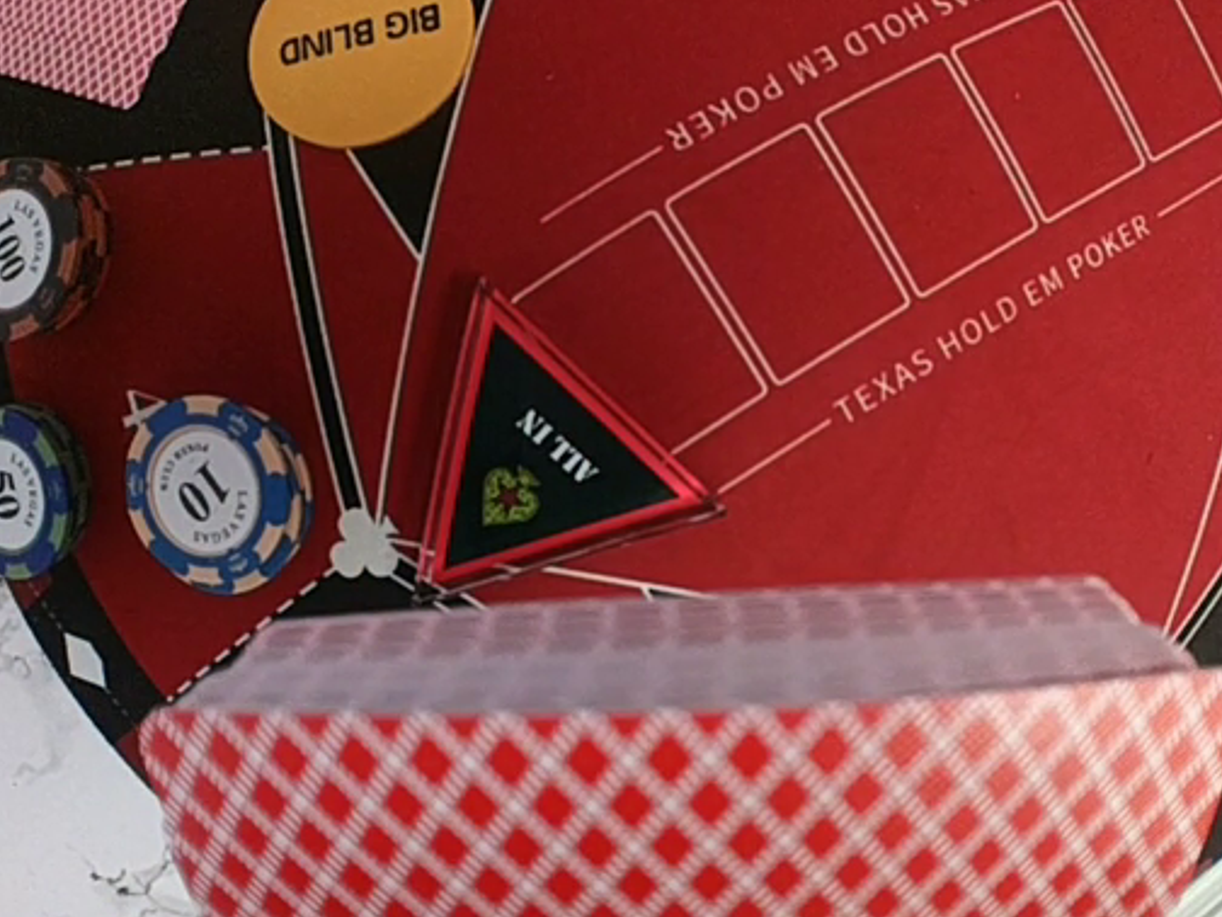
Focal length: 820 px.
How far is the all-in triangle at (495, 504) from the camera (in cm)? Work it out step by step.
Physical span ≈ 5.4 cm
Endpoints: (425, 578), (601, 394)
Span in the image = √((601 - 425)² + (578 - 394)²) = 255 px
Distance = focal length · physical span / span in the image = 820 · 5.4 / 255 = 17.4 cm
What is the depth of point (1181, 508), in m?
0.192
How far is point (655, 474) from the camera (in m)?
0.169
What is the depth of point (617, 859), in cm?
4.0
